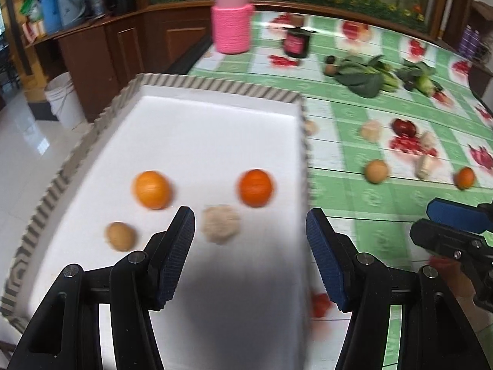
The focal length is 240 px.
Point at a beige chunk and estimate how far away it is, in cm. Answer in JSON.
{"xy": [221, 220], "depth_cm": 17.5}
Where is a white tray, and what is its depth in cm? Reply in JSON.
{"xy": [230, 335], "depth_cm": 12.8}
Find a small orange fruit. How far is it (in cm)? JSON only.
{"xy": [151, 189], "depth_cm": 17.7}
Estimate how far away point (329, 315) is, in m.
0.14
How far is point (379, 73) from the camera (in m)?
0.35
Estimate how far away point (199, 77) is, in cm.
28.4
